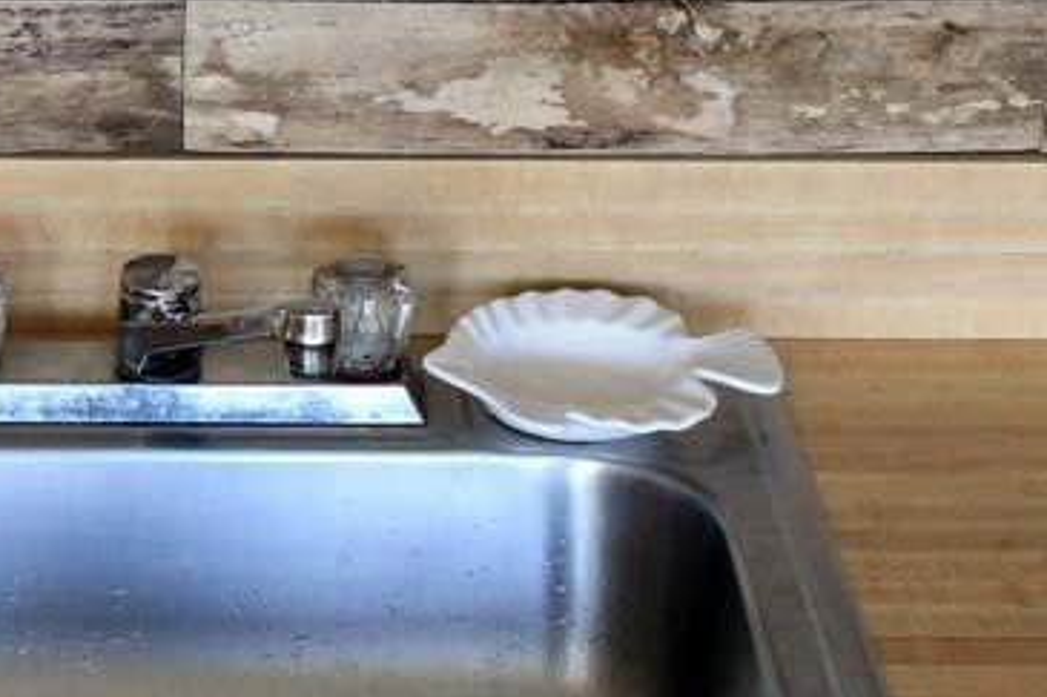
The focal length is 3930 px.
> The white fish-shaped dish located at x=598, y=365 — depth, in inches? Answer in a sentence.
In camera coordinates, the white fish-shaped dish located at x=598, y=365 has a depth of 77.5 inches.
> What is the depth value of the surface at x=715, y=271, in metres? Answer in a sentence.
From the viewpoint of this photo, the surface at x=715, y=271 is 2.039 metres away.
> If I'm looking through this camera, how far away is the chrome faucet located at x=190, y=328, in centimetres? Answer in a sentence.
In this image, the depth of the chrome faucet located at x=190, y=328 is roughly 192.5 centimetres.
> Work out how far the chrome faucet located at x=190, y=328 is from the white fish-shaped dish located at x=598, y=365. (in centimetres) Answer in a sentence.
A straight line from the chrome faucet located at x=190, y=328 to the white fish-shaped dish located at x=598, y=365 would be 21.0 centimetres long.
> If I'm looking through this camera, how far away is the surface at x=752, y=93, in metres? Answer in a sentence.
The camera sees the surface at x=752, y=93 at a depth of 2.028 metres.
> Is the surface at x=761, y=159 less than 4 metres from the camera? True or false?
True.
